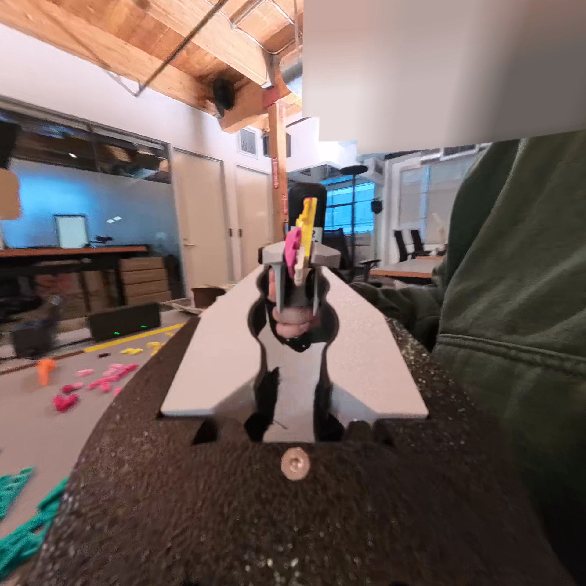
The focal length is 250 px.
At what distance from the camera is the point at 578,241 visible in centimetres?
12.3

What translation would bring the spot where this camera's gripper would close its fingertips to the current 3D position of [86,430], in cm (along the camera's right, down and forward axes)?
(-20.9, 15.5, 9.7)

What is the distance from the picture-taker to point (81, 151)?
3.062 meters

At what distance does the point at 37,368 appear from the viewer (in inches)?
15.27

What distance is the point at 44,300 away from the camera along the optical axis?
1.732 metres

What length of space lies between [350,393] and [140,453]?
52mm

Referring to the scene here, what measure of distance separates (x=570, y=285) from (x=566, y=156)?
9.2 centimetres

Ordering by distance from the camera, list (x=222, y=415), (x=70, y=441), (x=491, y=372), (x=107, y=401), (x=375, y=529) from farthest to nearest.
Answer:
(x=107, y=401), (x=70, y=441), (x=491, y=372), (x=222, y=415), (x=375, y=529)

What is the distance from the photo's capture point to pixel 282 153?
3764mm

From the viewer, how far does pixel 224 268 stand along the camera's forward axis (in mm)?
4799

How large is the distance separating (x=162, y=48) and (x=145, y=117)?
85.4cm

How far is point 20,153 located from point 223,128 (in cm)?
275.2

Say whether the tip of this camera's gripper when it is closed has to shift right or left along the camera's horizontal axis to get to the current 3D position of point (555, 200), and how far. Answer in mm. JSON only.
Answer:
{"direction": "right", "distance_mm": 154}

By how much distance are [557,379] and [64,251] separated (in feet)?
5.970

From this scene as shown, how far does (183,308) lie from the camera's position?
2.123 ft

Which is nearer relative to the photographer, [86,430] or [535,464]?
[535,464]

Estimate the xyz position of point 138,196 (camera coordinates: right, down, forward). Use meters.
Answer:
(-2.246, -1.399, 3.572)

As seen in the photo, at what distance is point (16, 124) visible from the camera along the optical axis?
3.563ft

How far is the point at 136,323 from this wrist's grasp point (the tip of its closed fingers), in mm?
515

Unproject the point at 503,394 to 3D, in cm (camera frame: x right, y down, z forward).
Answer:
(9.9, 4.7, 11.5)

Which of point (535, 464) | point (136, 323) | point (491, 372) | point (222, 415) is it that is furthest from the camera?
point (136, 323)

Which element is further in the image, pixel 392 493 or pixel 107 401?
pixel 107 401

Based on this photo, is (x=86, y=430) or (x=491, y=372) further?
(x=86, y=430)

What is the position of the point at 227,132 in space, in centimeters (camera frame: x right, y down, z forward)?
(-117.6, -290.1, 443.9)

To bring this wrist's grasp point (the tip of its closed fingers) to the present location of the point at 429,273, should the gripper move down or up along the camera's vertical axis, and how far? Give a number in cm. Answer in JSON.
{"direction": "up", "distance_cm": 10.4}

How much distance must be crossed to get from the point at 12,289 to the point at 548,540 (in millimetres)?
2790

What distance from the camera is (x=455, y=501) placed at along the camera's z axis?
4.5 centimetres
